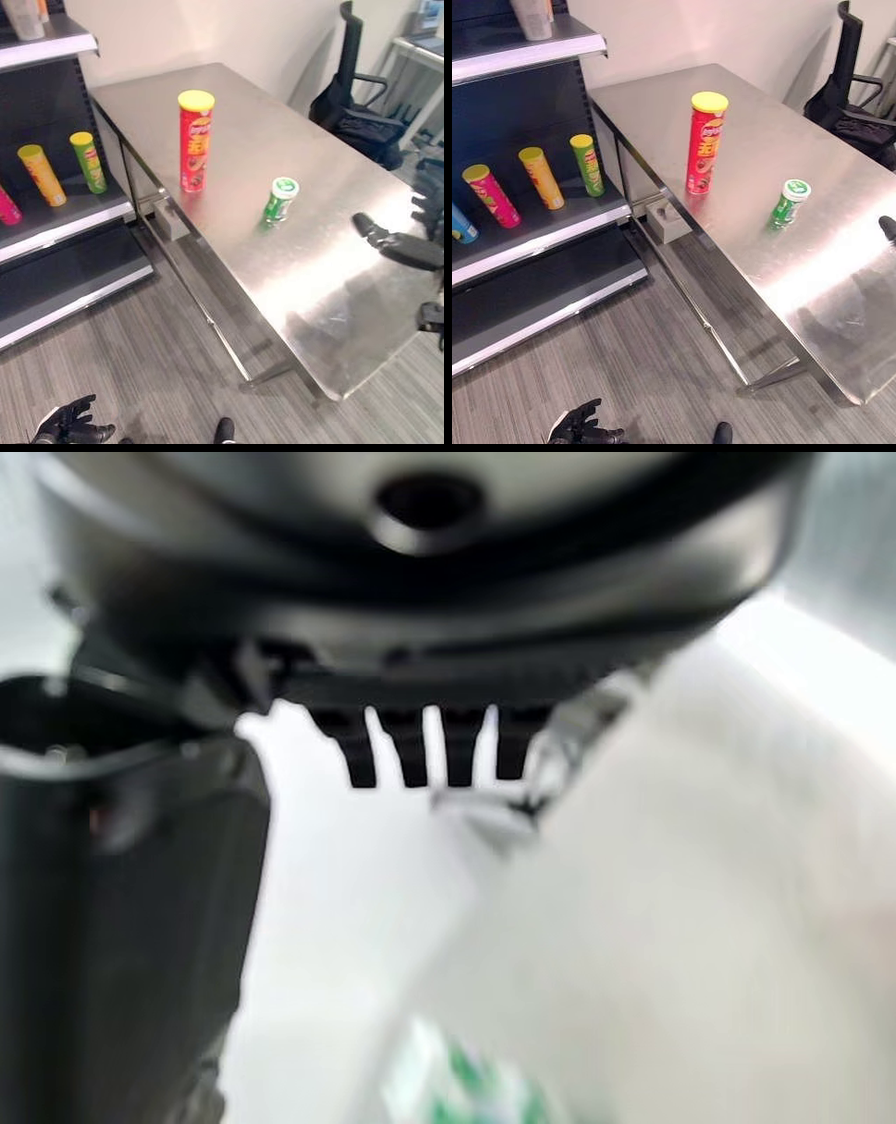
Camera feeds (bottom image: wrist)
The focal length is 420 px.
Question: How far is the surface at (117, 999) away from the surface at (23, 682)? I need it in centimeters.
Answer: 5.5 cm

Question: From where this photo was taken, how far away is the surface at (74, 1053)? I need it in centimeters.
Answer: 7.3 cm

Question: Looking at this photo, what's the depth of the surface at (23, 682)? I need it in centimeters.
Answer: 6.0 cm

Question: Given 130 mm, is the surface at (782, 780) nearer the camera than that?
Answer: nope

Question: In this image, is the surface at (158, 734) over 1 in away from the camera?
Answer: yep

